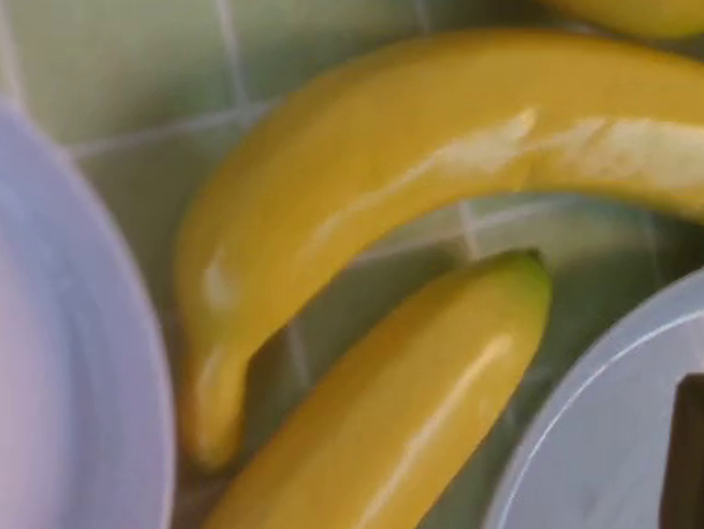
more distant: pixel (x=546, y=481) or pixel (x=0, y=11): pixel (x=546, y=481)
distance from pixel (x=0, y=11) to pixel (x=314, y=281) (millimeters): 88
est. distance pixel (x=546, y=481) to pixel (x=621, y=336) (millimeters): 39
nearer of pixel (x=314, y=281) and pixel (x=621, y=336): pixel (x=314, y=281)
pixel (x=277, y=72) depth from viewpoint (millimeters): 253
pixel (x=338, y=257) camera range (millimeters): 226
